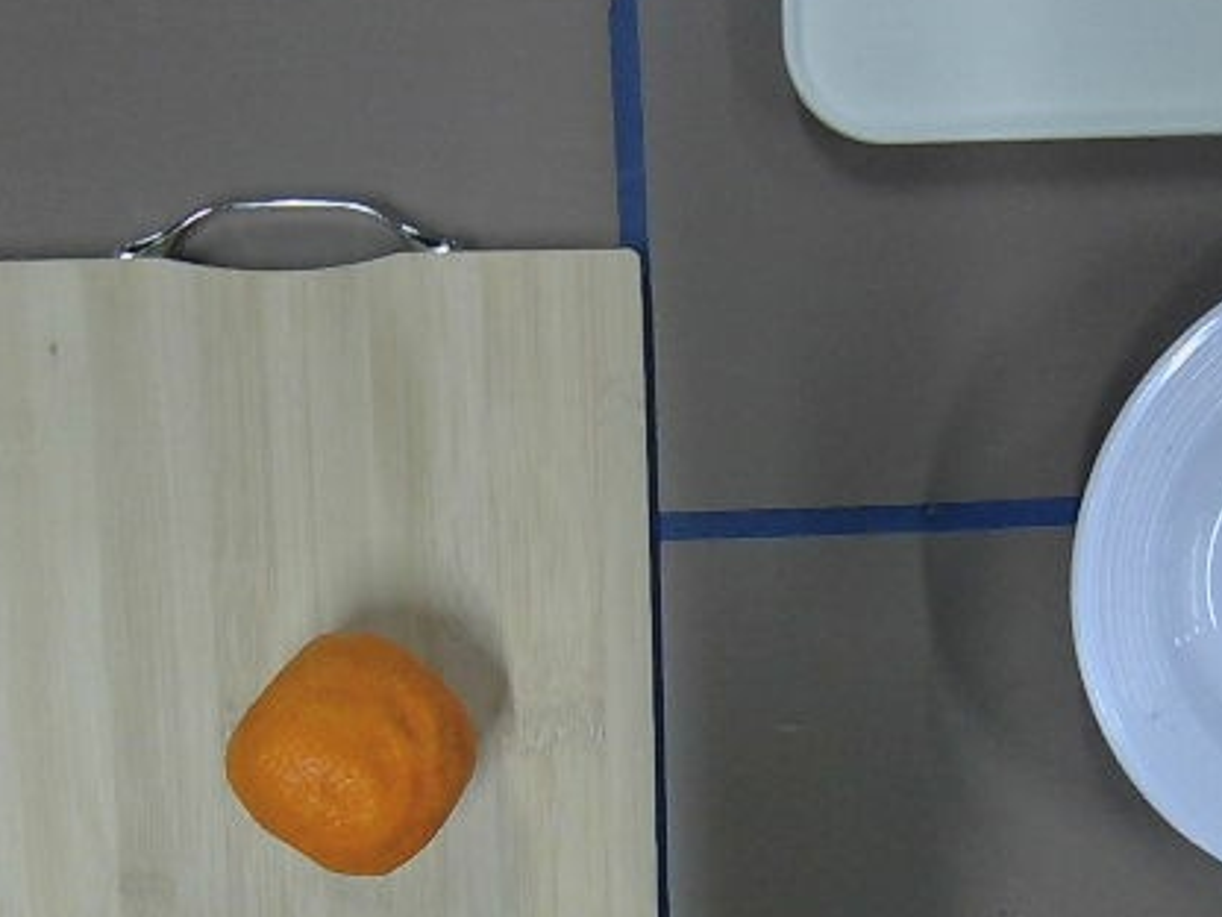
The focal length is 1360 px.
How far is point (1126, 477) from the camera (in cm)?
43.7
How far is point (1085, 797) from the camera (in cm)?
48.3
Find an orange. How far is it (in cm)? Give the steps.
Location: (353, 748)
Endpoints: (288, 842), (422, 664)
Apparent size = sqrt((422 - 288)^2 + (842 - 664)^2) = 223 px
Physical size ≈ 6.7 cm
Distance from the camera = focal length * physical size / apparent size = 1360 * 6.7 / 223 = 40.9 cm
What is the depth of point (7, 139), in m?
0.44
